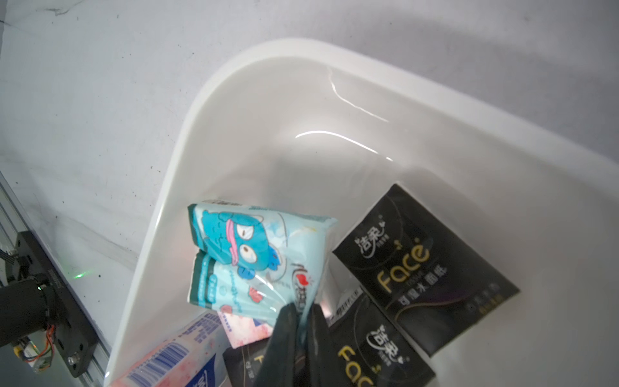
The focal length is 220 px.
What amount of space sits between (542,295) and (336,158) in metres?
0.112

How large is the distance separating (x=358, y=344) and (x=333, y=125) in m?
0.102

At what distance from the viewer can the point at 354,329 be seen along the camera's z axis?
10.3 cm

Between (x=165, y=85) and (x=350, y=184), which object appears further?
(x=165, y=85)

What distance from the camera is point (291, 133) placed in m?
0.129

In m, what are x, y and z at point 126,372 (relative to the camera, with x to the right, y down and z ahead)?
(-0.095, 0.090, 0.117)

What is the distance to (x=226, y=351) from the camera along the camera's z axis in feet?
0.444

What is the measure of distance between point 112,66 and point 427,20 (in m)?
0.274

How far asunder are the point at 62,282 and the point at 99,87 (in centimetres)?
24.0

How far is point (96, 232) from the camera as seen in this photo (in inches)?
9.66

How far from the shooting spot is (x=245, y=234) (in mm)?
87

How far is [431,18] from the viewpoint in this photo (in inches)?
4.19

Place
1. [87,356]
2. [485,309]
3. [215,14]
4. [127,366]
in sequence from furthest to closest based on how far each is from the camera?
[87,356]
[215,14]
[127,366]
[485,309]

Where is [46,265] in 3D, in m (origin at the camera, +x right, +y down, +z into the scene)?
(-0.338, 0.088, 0.287)

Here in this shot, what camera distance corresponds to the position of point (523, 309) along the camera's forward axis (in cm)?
10.2

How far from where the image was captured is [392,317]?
0.100 meters

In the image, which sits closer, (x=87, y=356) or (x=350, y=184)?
(x=350, y=184)

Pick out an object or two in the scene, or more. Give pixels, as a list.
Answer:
- storage box (187,140)
